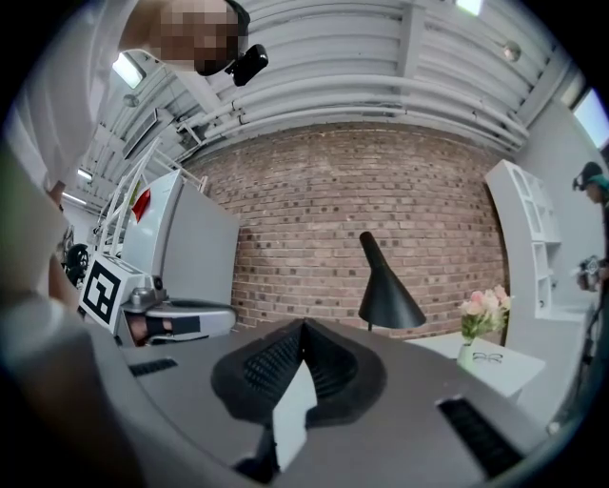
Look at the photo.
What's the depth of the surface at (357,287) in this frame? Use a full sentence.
The surface at (357,287) is at a depth of 795mm.
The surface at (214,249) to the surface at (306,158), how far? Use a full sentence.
The straight-line distance between the surface at (214,249) and the surface at (306,158) is 968mm.
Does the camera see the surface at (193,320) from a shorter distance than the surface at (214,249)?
yes
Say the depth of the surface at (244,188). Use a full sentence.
The depth of the surface at (244,188) is 1138mm.
